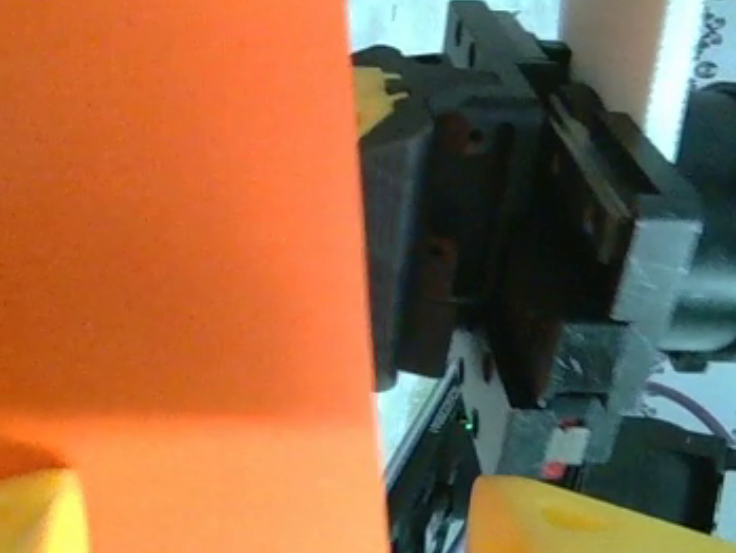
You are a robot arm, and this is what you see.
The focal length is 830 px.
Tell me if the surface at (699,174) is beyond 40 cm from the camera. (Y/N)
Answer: N
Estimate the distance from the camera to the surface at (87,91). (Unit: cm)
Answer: 7.4 cm
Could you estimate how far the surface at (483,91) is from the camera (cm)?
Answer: 15.3 cm
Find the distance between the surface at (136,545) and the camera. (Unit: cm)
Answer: 10.3 cm
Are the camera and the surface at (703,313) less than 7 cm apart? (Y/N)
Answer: N
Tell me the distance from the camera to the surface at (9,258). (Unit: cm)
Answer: 8.1 cm
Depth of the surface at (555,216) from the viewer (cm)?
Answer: 15.5 cm
